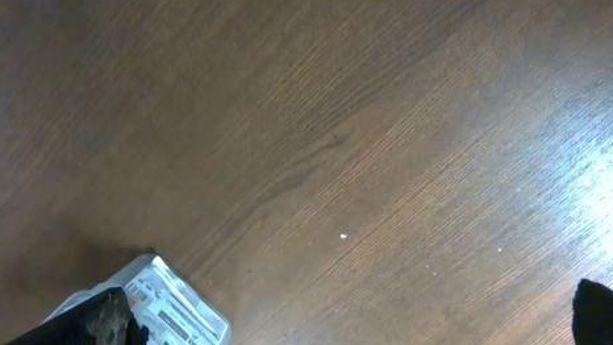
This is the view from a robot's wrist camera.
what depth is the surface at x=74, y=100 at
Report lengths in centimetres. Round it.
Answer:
37
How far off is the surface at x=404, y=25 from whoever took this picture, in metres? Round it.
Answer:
0.32
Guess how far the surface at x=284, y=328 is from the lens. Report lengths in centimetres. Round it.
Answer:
40
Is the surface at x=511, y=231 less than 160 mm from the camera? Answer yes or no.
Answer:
no
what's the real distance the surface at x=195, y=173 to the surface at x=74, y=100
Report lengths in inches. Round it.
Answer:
5
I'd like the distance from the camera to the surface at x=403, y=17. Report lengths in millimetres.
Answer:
318
